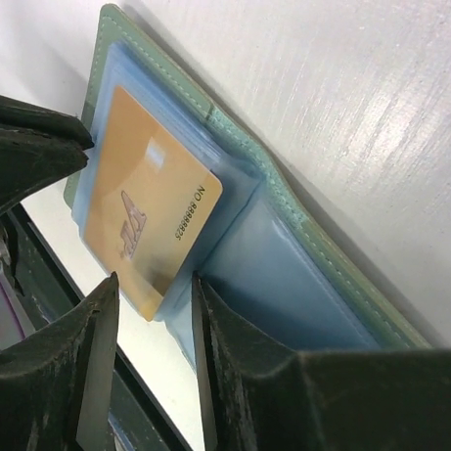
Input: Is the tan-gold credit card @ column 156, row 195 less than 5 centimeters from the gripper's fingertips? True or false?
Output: true
